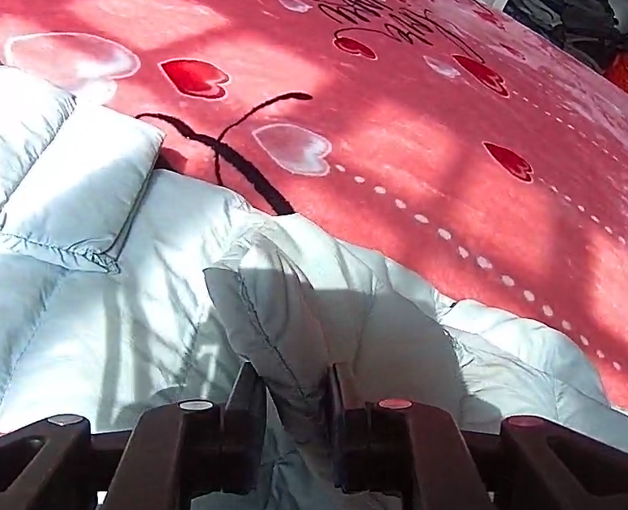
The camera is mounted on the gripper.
Question: Would the spot at pixel <568, 465> be farther from the viewpoint than the spot at pixel <10, 176>? Write 1 for yes and 0 for no.
Answer: 0

Question: Along the optical axis, what's the offset from the spot at pixel <154, 299> to the spot at pixel <356, 138>?
Answer: 204 mm

Question: does the spot at pixel <584, 34> sit further than 1200 mm away from the lens
Write 1 for yes and 0 for no.
Answer: 1

Question: From this vantage point, how far off is the spot at pixel <210, 140>?
Answer: 343 mm

Question: Work out how far the spot at pixel <116, 95> is from the camera's viewpoint.
Answer: 340 mm

Question: Can you estimate how far the spot at pixel <10, 176> is from the spot at pixel <584, 34>?
Answer: 2416 mm

